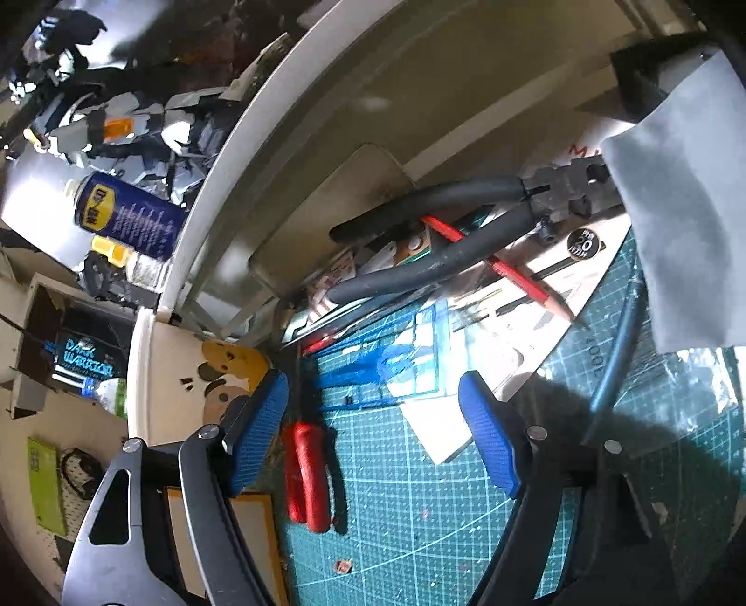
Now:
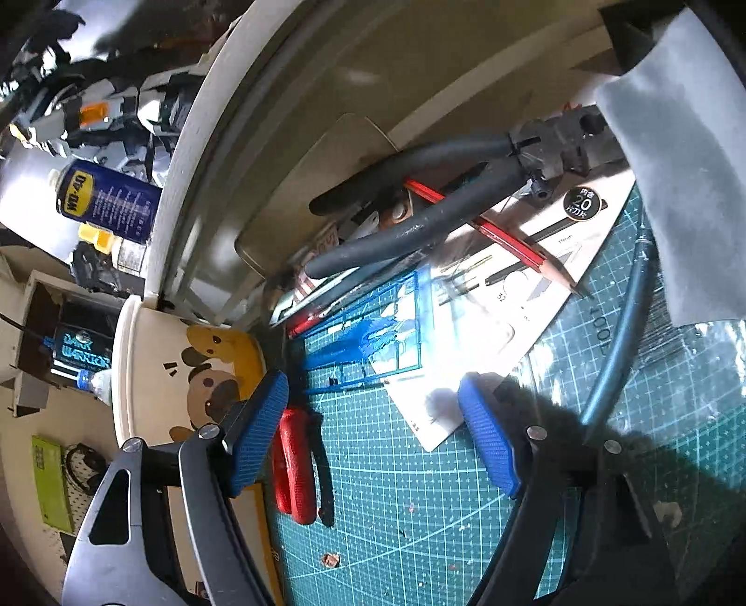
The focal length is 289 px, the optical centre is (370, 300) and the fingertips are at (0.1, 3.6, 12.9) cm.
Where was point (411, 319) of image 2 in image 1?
[428, 346]
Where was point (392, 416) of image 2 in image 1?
[407, 432]
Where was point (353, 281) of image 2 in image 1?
[370, 307]
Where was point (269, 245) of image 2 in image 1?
[282, 265]
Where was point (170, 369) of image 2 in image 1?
[186, 384]
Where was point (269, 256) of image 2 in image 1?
[282, 276]
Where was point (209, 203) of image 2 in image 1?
[222, 221]
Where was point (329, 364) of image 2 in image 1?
[345, 383]
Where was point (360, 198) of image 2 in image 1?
[377, 229]
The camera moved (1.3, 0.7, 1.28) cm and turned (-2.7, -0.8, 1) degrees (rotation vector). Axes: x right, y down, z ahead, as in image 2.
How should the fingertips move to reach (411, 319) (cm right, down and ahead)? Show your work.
Same point in image 1: (428, 346)
Lens distortion: too large to triangulate
Depth by eye ≈ 14.5 cm
Right of the camera = (x - centre x) * depth / focal length = (411 - 370) * 14.5 / 289 = 2.1 cm
Down from the camera = (y - centre y) * depth / focal length = (319 - 300) * 14.5 / 289 = 1.0 cm
Offset = (right, down, depth) - fingertips = (2.1, 1.0, 14.5) - (0.1, 3.6, 12.9) = (2.0, -2.6, 1.6) cm
Between the fingers? no
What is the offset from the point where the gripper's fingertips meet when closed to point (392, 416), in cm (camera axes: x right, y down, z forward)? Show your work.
Same point in image 1: (407, 432)
Lens distortion: too large to triangulate
Depth by eye ≈ 14.0 cm
Right of the camera ≈ 1.1 cm
Down from the camera ≈ 6.0 cm
Offset = (right, down, depth) - fingertips = (1.1, 6.0, 14.0) - (0.1, 3.6, 12.9) = (1.0, 2.4, 1.1) cm
Between the fingers? no
